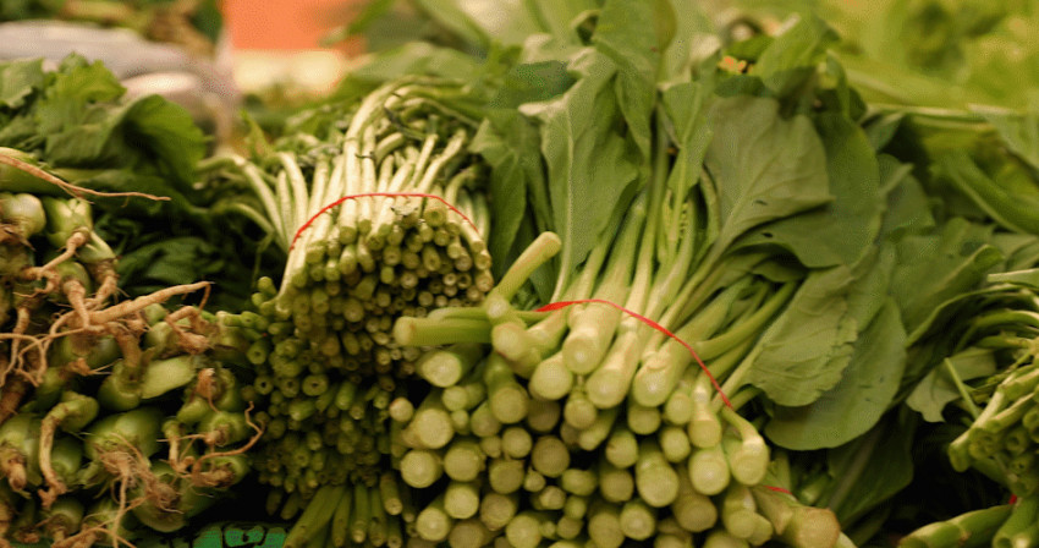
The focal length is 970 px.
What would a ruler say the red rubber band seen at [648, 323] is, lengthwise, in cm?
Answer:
I'd guess 10.8 centimetres.
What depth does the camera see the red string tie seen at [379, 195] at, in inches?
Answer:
The red string tie seen at [379, 195] sits about 19.6 inches away.
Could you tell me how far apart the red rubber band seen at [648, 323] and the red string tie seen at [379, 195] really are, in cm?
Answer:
Approximately 15.3 centimetres.
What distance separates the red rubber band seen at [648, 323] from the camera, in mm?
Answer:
Somewhere near 497 millimetres.
